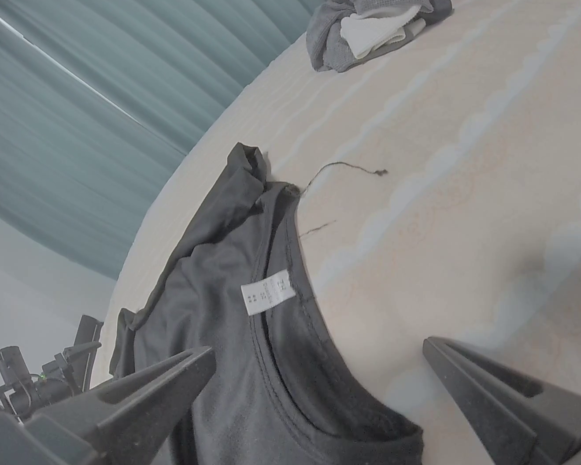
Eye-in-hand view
Operator: Would you say the point at [414, 302] sits under 5.5 inches away from the camera?
Robot: Yes.
Operator: Tell me the distance from the viewpoint to the point at [470, 358]. [inches]
Robot: 2.3
Operator: Where along the depth axis is the point at [267, 258], counting from the camera? [inches]
Robot: 6.6
Operator: In this photo, does the point at [291, 120] lie less than 20 inches from the point the shot was taken from?
Robot: Yes.
Operator: I need to know: is the point at [486, 305] nearer the camera than the point at [323, 255] is?
Robot: Yes.
Operator: How far into the scene is the point at [165, 215], counting from the camera? [inches]
Robot: 25.3
Operator: how far between the point at [414, 302] and the point at [486, 305]
[inches]
Robot: 1.2
